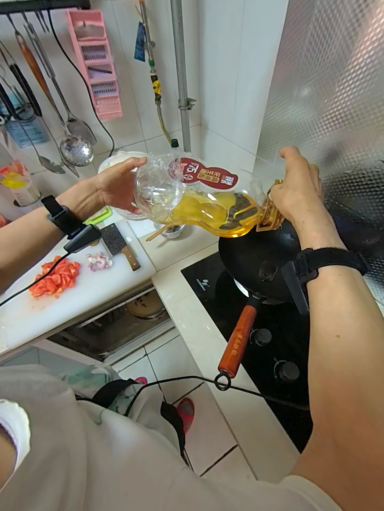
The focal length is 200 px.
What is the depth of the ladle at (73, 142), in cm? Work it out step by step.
Edge pixels: (29, 23), (84, 166)
Physical size ≈ 52.6 cm
Size in the image = √((84 - 29)² + (166 - 23)²) = 153 px
Depth = focal length × physical size / size in the image = 200 × 52.6 / 153 = 68.8 cm
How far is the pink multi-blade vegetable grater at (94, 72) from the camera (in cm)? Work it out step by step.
Edge pixels: (82, 10), (108, 120)
Physical size ≈ 37.8 cm
Size in the image = √((108 - 82)² + (120 - 10)²) = 113 px
Depth = focal length × physical size / size in the image = 200 × 37.8 / 113 = 66.9 cm
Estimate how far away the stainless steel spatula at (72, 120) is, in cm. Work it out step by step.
Edge pixels: (24, 24), (93, 146)
Physical size ≈ 48.9 cm
Size in the image = √((93 - 24)² + (146 - 24)²) = 140 px
Depth = focal length × physical size / size in the image = 200 × 48.9 / 140 = 69.9 cm
